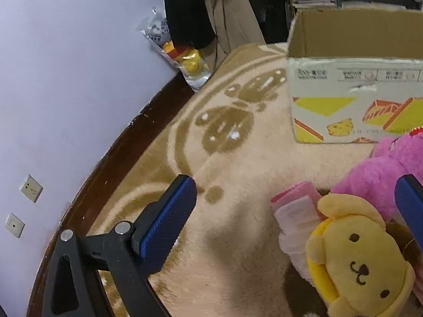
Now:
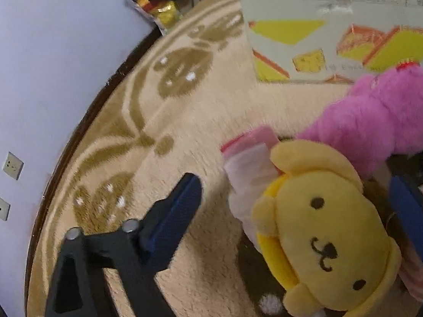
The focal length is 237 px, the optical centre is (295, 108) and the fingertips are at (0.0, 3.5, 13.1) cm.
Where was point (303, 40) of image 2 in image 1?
[336, 112]
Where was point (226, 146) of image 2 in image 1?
[276, 198]
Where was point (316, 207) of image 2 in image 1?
[353, 240]
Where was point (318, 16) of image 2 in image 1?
[349, 94]
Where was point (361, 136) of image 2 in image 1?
[383, 188]
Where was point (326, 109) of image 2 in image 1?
[355, 167]
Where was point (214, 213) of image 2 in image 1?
[264, 250]
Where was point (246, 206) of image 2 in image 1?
[293, 244]
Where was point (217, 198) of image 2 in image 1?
[266, 238]
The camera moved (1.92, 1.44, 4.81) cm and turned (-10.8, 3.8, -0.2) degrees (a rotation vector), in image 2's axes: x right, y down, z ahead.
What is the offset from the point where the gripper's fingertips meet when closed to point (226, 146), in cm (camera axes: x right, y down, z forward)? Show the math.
In image 1: (276, 198)
Lens distortion: small
With the camera's turn undone = (276, 198) rotated by (10.8, -3.8, 0.2) degrees = (261, 150)
Parallax in x = 261 - 226 = 35 px
Pixels from centre = 261 - 295 = -34 px
Depth = (focal length * move right - pixels from centre * move ahead) / parallax = (237 * 1.92 - (-34) * 4.81) / 35 = (455.04 - (-163.54)) / 35 = 618.58 / 35 = 17.7 cm
Right of the camera ~ -5.4 cm
Down from the camera ~ 3.0 cm
From the fingertips = (right, down, depth) - fingertips = (-5.4, 3.0, 17.7) - (0.0, 3.5, 13.1) = (-5.4, -0.5, 4.6) cm
Is that point where the fingertips would close? no
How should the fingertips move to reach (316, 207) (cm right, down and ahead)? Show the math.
In image 1: (353, 240)
Lens distortion: too large to triangulate
Depth ~ 10.5 cm
Right of the camera ~ 1.0 cm
Down from the camera ~ 4.7 cm
From the fingertips = (right, down, depth) - fingertips = (1.0, 4.7, 10.5) - (0.0, 3.5, 13.1) = (1.0, 1.2, -2.6) cm
Is that point where the fingertips would close? maybe
